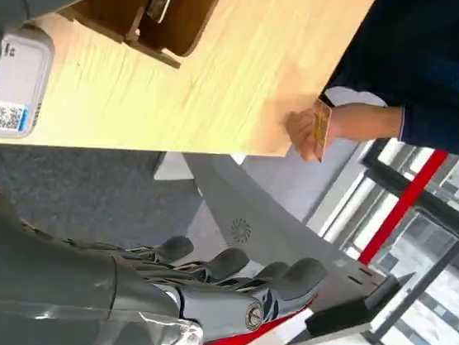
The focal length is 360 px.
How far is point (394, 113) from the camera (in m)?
0.714
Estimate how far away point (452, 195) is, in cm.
346.1
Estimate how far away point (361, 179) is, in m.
3.606
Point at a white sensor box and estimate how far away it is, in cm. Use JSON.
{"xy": [13, 83], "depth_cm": 25.1}
